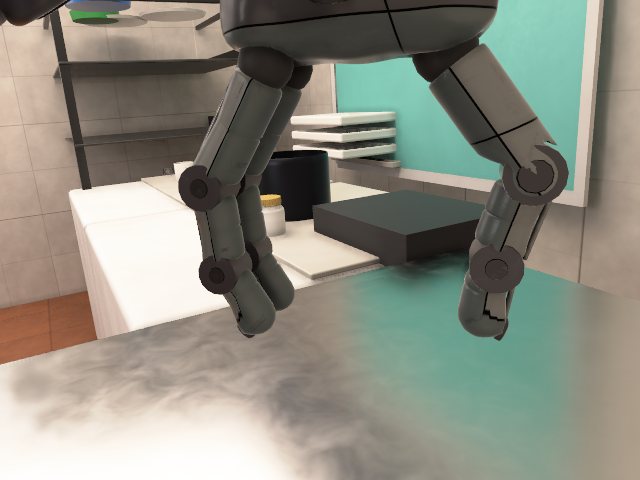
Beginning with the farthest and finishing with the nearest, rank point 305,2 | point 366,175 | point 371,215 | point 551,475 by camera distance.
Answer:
point 366,175
point 371,215
point 551,475
point 305,2

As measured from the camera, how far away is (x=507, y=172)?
0.537 feet

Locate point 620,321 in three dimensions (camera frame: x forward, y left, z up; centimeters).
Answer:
(74.5, -44.6, -12.1)

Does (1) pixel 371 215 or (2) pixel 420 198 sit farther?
(2) pixel 420 198

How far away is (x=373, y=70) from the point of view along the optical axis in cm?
262.4

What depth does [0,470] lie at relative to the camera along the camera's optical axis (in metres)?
0.513

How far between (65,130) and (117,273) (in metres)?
2.631

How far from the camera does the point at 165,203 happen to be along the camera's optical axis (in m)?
2.094

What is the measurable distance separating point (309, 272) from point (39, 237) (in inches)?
119.44

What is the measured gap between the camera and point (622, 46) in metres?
1.625

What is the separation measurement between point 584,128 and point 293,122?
156.8cm

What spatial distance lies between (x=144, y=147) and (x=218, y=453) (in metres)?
3.474

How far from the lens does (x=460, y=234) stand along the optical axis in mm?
1132

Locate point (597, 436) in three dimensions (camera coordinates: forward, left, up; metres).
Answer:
(0.507, -0.280, -0.198)

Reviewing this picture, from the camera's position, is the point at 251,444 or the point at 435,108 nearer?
the point at 251,444

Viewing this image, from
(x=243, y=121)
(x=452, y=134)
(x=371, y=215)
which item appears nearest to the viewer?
(x=243, y=121)

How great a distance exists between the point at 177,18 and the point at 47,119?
1104 mm

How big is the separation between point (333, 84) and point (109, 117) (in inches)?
64.51

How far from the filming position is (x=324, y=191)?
160.3cm

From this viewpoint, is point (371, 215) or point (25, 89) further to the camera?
point (25, 89)

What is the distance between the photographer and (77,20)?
2.991 meters

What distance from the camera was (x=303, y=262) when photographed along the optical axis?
45.76 inches

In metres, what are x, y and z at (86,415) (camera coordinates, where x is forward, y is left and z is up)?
(0.598, 0.278, -0.209)
